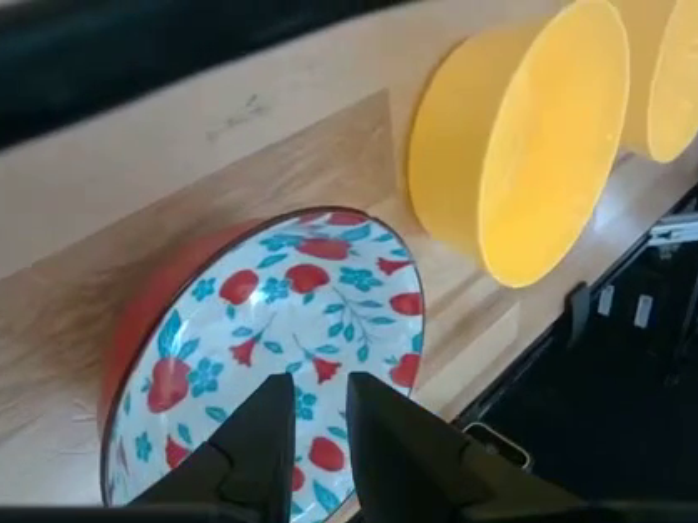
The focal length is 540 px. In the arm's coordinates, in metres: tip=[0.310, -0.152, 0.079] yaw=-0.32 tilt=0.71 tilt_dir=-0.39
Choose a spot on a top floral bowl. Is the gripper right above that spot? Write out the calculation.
Top floral bowl: at (289, 294)
Where the gripper would land: (119, 280)
Offset right in the image ≈ 0.056 m
Offset up in the image ≈ -0.014 m
Image right, in the arm's axes = (cos(yaw), sin(yaw)) = (cos(-0.32), sin(-0.32)) = (0.949, -0.315)
Image up, in the arm's axes = (-sin(yaw), cos(yaw)) = (0.315, 0.949)
Move = offset right * image right + offset up * image up = 0.056 * (0.949, -0.315) + (-0.014) * (0.315, 0.949) = (0.049, -0.031) m
Goal = tip + move = (0.310, -0.152) + (0.049, -0.031) = (0.359, -0.183) m
Distance to move = sqrt(0.049^2 + (-0.031)^2) = 0.058 m
Lined up (within 0.02 m)? 0.058 >= 0.02, so no
